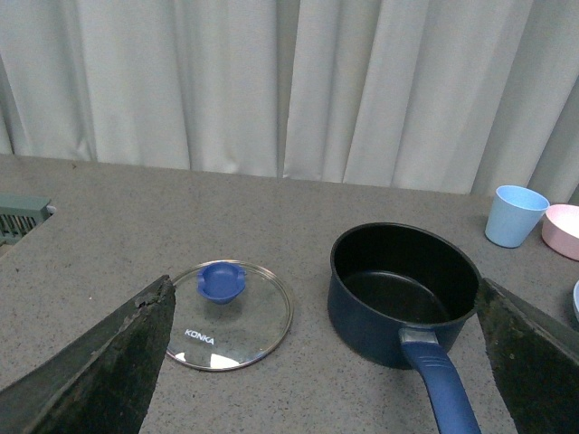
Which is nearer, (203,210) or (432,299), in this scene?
(432,299)

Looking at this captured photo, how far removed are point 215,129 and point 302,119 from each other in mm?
176

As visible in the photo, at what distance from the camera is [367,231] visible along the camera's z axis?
461mm

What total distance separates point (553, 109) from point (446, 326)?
1.719ft

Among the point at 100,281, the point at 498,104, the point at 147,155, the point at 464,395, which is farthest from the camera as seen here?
the point at 147,155

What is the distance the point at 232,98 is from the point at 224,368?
47.9 centimetres

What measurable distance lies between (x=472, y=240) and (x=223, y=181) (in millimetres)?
467

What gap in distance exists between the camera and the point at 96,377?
0.07m

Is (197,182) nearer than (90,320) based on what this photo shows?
No

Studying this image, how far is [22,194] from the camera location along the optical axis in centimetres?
63.5

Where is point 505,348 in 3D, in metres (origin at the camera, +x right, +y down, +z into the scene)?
(0.052, 0.030, 0.086)

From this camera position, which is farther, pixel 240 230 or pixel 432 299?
pixel 240 230

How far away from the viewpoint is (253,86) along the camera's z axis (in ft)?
2.11

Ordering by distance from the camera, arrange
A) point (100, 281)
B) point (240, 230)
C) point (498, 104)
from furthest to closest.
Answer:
point (498, 104) > point (240, 230) > point (100, 281)

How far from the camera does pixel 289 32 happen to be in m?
0.60

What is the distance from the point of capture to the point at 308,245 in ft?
1.85

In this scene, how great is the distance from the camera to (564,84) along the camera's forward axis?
608 mm

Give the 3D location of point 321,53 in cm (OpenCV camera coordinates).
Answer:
(5.4, -28.0, 59.5)

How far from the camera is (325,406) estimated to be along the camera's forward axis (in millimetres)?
351

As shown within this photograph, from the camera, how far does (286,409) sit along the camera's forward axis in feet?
1.13

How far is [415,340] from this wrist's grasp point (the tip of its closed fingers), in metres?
0.27

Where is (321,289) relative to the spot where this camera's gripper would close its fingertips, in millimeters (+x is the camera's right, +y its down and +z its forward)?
(34, 71, 384)

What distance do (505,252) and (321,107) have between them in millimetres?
396

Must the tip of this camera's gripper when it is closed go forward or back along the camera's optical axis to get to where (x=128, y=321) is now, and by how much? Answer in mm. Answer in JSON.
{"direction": "back", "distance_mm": 24}

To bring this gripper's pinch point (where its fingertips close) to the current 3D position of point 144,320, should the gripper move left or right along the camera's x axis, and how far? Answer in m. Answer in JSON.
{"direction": "left", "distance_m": 0.042}

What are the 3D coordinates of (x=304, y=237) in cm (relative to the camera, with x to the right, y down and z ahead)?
(2.5, 2.3, 58.3)

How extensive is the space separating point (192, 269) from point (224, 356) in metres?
0.14
